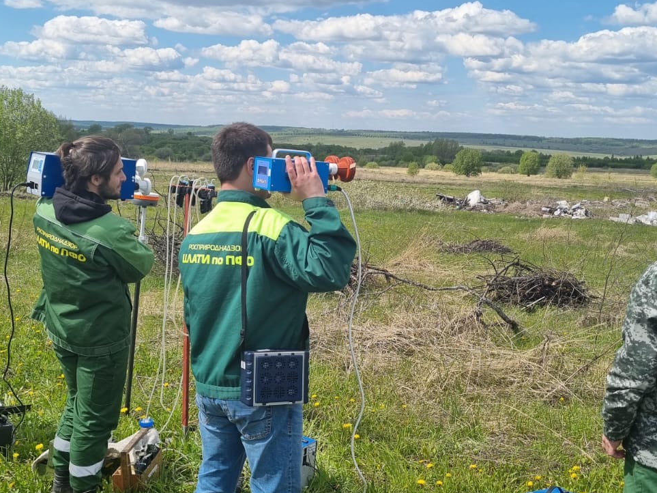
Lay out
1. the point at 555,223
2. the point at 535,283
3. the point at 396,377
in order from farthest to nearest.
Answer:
1. the point at 555,223
2. the point at 535,283
3. the point at 396,377

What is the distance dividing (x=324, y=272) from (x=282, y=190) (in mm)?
385

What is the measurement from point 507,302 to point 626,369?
6779 millimetres

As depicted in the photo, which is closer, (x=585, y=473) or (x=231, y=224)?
(x=231, y=224)

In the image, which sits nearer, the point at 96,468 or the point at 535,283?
the point at 96,468

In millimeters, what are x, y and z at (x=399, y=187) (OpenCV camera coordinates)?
(3920, -3277, 36776)

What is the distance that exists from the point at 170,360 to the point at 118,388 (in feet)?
9.69

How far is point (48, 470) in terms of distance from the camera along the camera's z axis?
13.1 feet

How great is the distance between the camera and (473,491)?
165 inches

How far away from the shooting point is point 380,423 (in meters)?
5.20

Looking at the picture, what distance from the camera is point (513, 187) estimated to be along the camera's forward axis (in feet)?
159

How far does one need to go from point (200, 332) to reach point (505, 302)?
7.48m

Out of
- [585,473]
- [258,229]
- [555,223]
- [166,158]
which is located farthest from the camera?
[166,158]

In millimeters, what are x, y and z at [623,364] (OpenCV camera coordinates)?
(1263, 506, 2866)

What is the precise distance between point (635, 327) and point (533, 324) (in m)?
5.46

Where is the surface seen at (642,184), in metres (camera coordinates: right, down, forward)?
(26.78, -5.32, 57.51)

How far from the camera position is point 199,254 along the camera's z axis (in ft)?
8.78

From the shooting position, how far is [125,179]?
3.62 meters

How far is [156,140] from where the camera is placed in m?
62.8

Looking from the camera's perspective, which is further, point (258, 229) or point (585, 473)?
point (585, 473)

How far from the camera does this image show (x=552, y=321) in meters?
8.45

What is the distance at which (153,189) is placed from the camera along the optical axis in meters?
4.04

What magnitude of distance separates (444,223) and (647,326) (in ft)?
64.2
